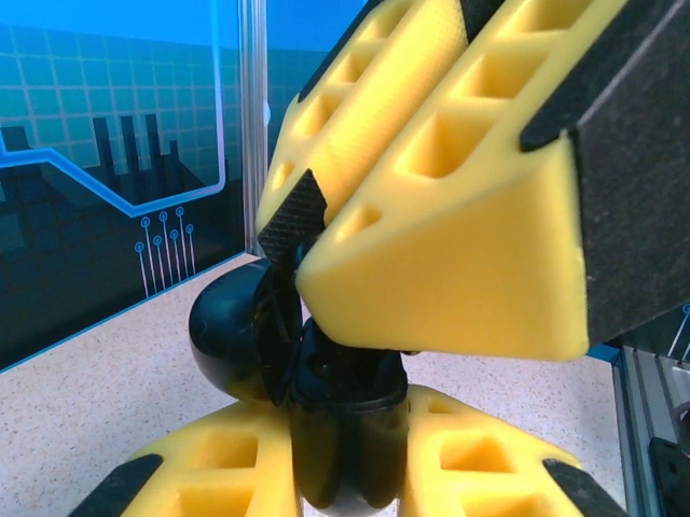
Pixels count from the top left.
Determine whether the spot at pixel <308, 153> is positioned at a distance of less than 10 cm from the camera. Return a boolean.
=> true
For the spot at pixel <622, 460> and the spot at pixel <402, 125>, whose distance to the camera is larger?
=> It would be the spot at pixel <622, 460>.
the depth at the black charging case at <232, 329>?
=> Roughly 6.4 cm.
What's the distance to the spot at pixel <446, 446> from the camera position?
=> It's 6.7 cm away.
